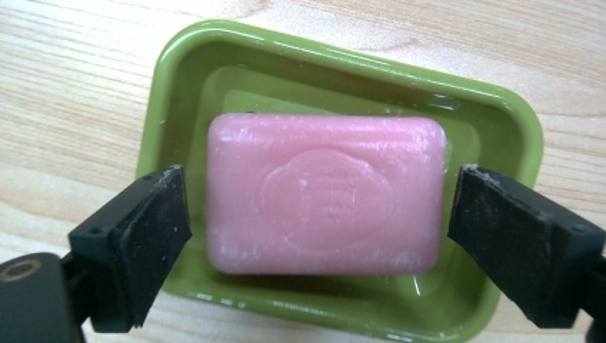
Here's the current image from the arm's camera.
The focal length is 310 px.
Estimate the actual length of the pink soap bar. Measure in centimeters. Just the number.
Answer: 6
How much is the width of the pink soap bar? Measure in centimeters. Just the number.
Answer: 4
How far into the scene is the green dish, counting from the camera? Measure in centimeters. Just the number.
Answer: 11
